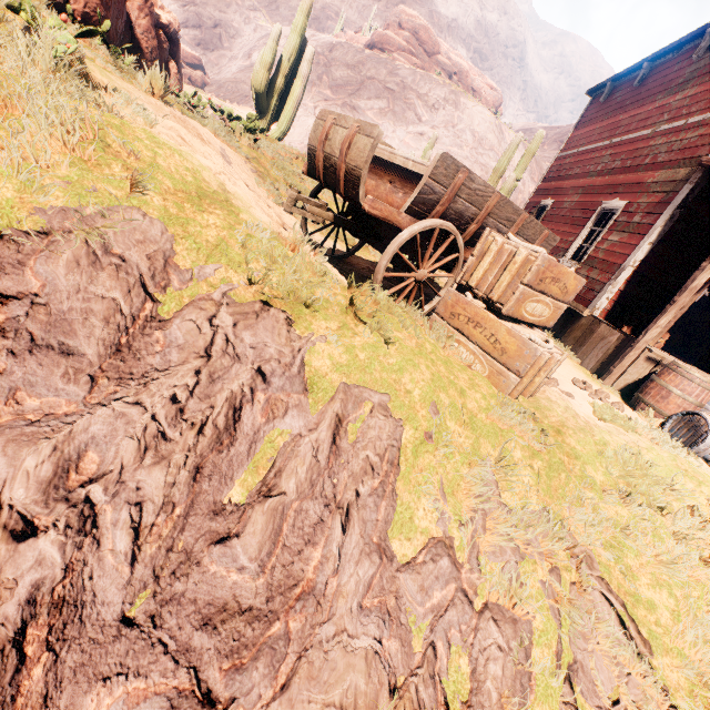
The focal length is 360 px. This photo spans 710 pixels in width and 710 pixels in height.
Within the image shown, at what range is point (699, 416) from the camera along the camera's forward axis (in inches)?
185

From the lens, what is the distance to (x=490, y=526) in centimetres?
205

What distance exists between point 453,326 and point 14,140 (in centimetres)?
316

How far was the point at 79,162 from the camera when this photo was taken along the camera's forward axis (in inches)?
70.8

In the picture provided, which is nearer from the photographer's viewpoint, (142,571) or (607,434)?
(142,571)

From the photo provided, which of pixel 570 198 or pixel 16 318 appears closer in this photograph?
pixel 16 318

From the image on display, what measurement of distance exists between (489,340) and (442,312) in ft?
1.89

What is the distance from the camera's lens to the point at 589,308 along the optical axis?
7.49 metres

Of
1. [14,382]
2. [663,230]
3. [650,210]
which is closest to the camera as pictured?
[14,382]

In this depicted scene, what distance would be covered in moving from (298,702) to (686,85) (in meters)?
12.3

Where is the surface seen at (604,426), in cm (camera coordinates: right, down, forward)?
(266, 76, 379)

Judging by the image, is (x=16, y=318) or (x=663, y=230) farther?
(x=663, y=230)

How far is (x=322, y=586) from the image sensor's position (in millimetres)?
1615

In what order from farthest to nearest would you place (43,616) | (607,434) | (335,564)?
(607,434), (335,564), (43,616)

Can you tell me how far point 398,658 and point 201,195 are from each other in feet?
9.28

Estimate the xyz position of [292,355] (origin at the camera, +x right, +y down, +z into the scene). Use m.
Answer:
(-0.35, 0.00, 1.99)

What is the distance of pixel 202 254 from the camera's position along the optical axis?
6.53ft

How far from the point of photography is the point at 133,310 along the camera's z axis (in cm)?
165

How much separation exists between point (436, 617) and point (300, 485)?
0.94 meters

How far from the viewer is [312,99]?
34.3 metres

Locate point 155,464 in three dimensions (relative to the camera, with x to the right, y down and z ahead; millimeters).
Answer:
(-816, 448, 1454)

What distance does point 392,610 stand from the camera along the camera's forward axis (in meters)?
1.68

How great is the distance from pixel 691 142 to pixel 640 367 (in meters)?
4.80
